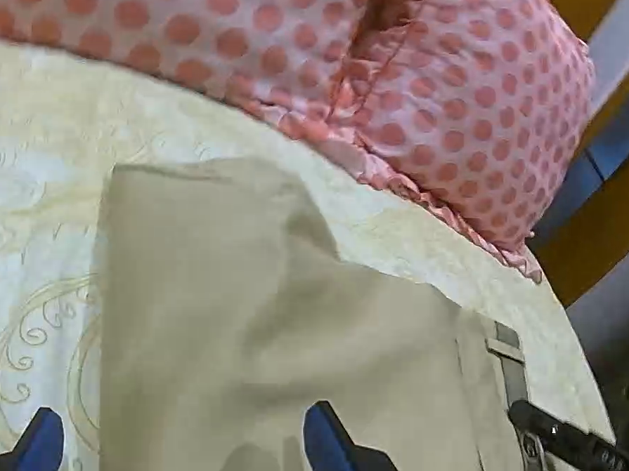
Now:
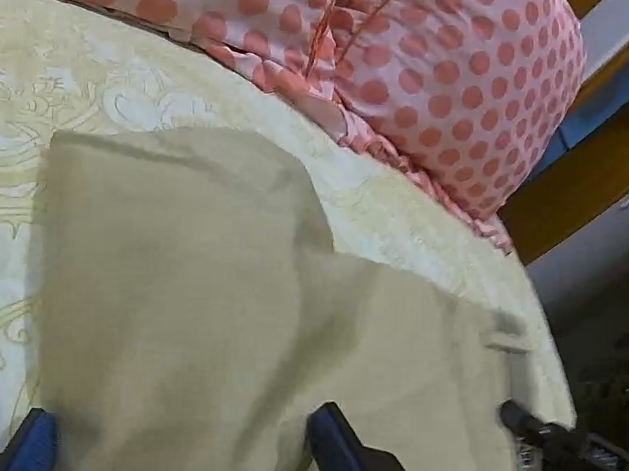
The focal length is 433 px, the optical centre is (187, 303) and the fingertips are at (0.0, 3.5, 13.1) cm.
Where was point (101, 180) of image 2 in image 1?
[148, 196]
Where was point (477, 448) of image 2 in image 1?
[481, 449]
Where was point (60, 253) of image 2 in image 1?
[118, 245]
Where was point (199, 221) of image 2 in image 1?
[222, 230]
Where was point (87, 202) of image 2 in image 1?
[137, 211]
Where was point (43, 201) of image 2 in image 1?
[106, 210]
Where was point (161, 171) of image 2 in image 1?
[194, 187]
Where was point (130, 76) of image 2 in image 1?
[174, 126]
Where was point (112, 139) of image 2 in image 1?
[158, 167]
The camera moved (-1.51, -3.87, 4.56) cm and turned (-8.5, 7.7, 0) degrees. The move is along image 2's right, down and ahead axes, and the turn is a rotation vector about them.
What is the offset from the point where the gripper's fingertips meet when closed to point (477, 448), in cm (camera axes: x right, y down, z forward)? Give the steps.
In image 1: (481, 449)
Lens distortion: large, but it mostly cancels out here
Without the rotation = (481, 449) rotated by (8.5, -7.7, 0) degrees = (394, 372)
Disparity in x = 394 - 477 = -83 px
Pixels from centre = 394 - 187 = 207 px
Depth = (focal length × move right - pixels from centre × move ahead) / disparity = (433 × (-1.51) - 207 × 4.56) / (-83) = (-653.83 - 943.92) / (-83) = -1597.75 / (-83) = 19.2 cm
Right of the camera ≈ 16.2 cm
Down from the camera ≈ 8.2 cm
From the fingertips = (right, down, depth) - fingertips = (16.2, 8.2, 19.2) - (0.0, 3.5, 13.1) = (16.2, 4.7, 6.1) cm
Would the fingertips close on that exact spot? no
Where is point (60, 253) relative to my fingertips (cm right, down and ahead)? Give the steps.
In image 1: (118, 245)
Lens distortion: small
Without the rotation = (118, 245) rotated by (8.5, -7.7, 0) degrees = (53, 175)
Disparity in y = 175 - 253 = -78 px
Pixels from centre = 175 - 303 = -128 px
Depth = (focal length × move down - pixels from centre × move ahead) / disparity = (433 × (-3.87) - (-128) × 4.56) / (-78) = (-1675.71 - (-583.68)) / (-78) = -1092.03 / (-78) = 14.0 cm
Right of the camera ≈ -4.3 cm
Down from the camera ≈ -1.7 cm
From the fingertips = (right, down, depth) - fingertips = (-4.3, -1.7, 14.0) - (0.0, 3.5, 13.1) = (-4.3, -5.2, 0.9) cm
Would the fingertips close on that exact spot? no
